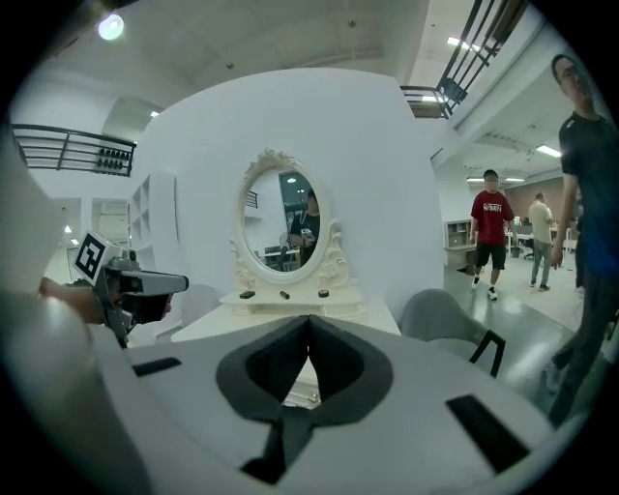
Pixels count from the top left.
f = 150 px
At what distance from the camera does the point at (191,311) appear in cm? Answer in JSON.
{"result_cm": 86.7}
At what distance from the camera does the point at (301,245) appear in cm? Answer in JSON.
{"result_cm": 73.2}
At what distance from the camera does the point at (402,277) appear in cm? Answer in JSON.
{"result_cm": 62.3}
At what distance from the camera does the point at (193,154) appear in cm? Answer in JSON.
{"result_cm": 80.5}
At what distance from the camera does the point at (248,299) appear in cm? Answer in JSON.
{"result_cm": 69.7}
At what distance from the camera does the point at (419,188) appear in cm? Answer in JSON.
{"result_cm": 56.7}
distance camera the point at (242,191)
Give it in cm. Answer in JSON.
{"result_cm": 73.7}
